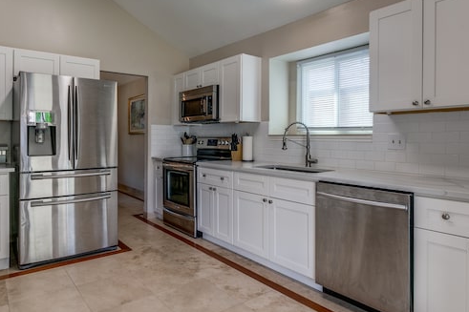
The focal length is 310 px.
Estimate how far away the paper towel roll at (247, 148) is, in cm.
378.5
